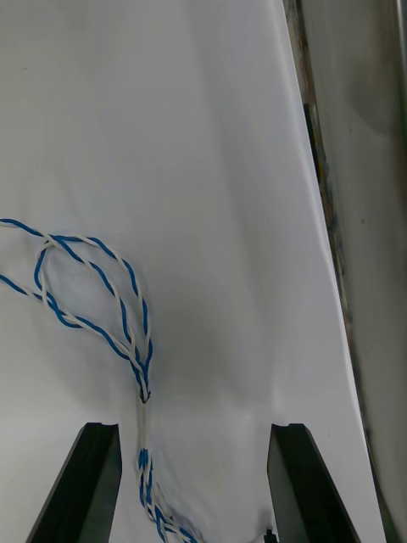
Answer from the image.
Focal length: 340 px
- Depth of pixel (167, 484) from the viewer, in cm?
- 12.4 centimetres
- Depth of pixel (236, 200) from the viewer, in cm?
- 10.0 centimetres
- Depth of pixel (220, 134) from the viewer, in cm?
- 9.5 centimetres
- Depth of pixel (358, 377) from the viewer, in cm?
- 11.2 centimetres
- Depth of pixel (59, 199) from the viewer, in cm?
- 9.8 centimetres
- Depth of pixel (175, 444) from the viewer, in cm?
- 12.0 centimetres
